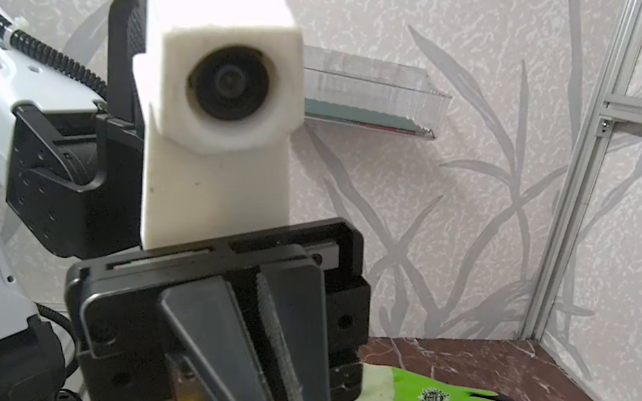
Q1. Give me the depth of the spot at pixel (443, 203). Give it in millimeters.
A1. 790 millimeters, roughly.

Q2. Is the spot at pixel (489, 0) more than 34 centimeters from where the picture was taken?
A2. yes

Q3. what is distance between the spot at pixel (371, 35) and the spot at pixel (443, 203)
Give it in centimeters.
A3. I'd say 27.2 centimeters.

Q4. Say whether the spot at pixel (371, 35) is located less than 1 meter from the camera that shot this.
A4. yes

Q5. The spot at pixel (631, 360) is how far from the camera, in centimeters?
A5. The depth is 65.6 centimeters.

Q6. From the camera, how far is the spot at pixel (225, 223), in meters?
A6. About 0.164 meters.

